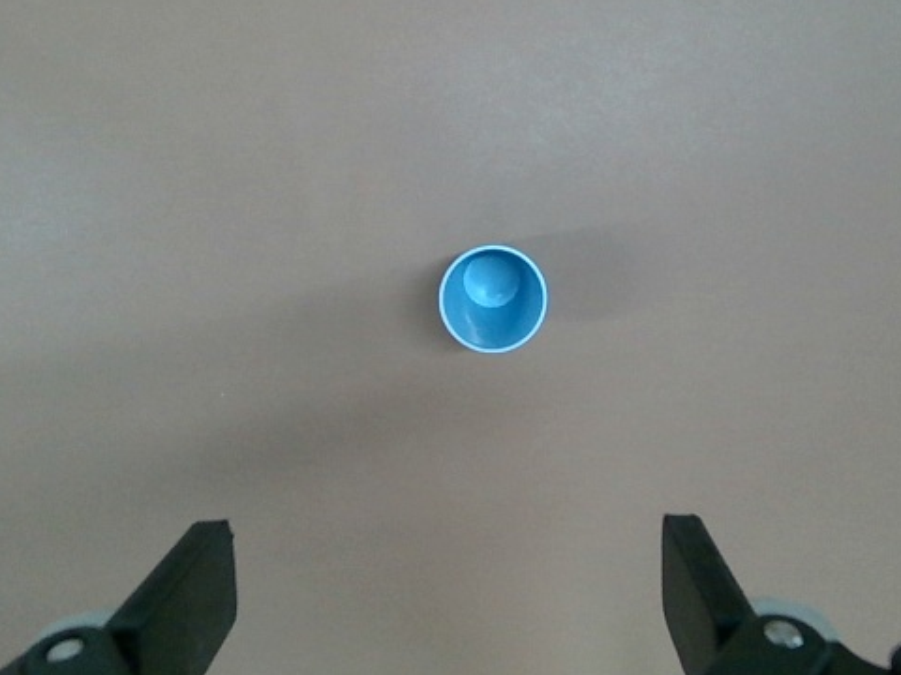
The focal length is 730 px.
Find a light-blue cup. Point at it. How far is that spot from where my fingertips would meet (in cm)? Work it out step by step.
Where the fingertips would meet: at (448, 529), depth ≈ 16.4 cm
Light-blue cup: at (494, 289), depth ≈ 62.6 cm
Forward = object depth − fingertip depth = 62.6 − 16.4 = 46.2 cm
Right of the fingertips ≈ 0.9 cm
Down from the fingertips ≈ -3.9 cm
Distance = √(forward² + right² + down²) = √(46.2² + 0.9² + (-3.9)²) = 46.4 cm
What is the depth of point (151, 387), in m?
0.633
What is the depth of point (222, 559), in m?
0.151
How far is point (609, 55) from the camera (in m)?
0.602
